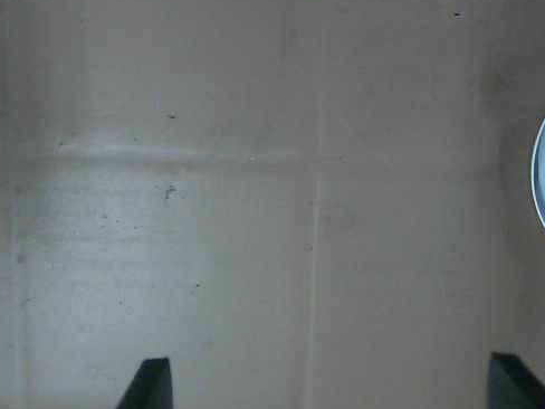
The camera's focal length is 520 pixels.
What's the camera depth reading for point 303,408 in metres? Leave out the unit. 0.459
Please tell me the depth of point 302,295 as seen from the camera. I need it in metres. Leave out the unit. 0.441
So how far away from us is point 468,113 in this picture in metres? Leave out the unit. 0.409
